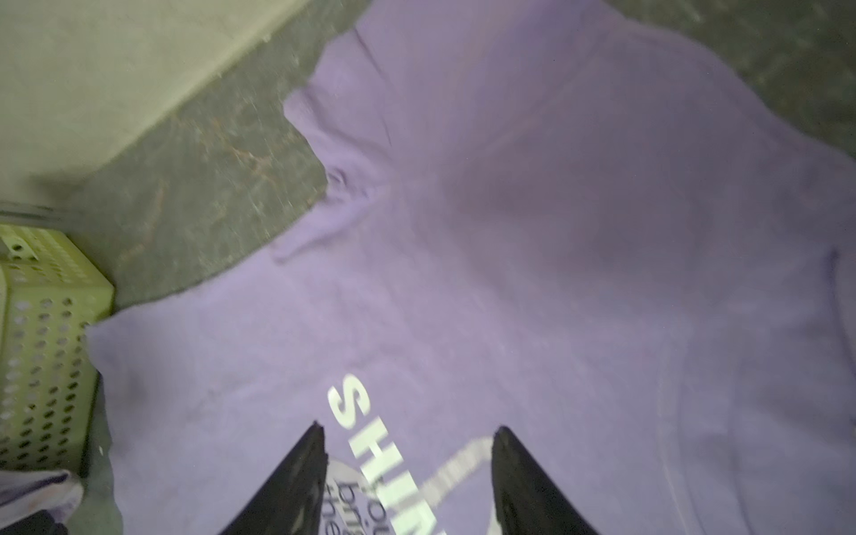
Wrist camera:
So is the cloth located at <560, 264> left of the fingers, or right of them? Right.
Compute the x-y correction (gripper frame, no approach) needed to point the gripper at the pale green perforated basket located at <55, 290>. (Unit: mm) 367 mm left; 73 mm down.
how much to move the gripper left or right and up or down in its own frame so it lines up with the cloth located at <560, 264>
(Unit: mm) 77 mm right; 21 mm up.
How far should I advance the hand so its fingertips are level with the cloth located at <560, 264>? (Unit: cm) 7.2 cm.
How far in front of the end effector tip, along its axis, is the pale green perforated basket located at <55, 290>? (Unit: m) 0.211 m.
